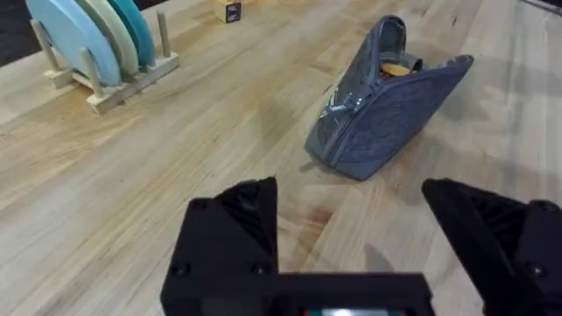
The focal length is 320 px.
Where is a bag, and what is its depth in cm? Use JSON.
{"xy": [385, 118], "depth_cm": 31.3}
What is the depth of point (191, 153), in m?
0.327
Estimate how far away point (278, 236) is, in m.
0.280
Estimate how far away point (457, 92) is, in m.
0.475
